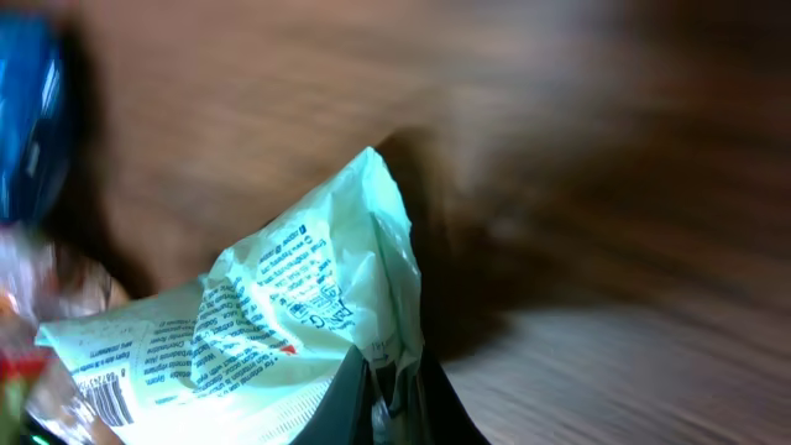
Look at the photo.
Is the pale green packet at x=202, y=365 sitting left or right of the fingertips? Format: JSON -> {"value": "left"}
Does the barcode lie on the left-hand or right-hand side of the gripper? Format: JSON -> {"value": "left"}
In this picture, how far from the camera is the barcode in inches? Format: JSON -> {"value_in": 4.2}
